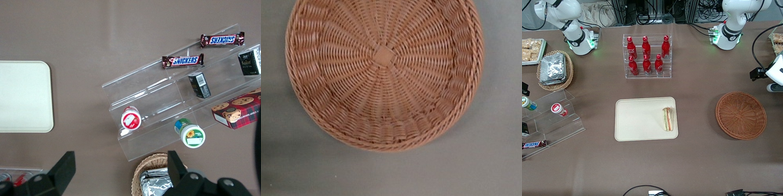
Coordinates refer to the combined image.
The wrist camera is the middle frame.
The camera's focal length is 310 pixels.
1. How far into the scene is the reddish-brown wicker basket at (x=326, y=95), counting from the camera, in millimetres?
519
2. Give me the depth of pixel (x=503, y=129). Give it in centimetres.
51.8
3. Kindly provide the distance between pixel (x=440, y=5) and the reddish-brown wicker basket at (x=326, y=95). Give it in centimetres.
23.1
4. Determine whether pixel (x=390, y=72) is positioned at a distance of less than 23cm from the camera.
nope
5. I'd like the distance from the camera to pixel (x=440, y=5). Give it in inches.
18.5
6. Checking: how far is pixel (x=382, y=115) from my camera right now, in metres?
0.523
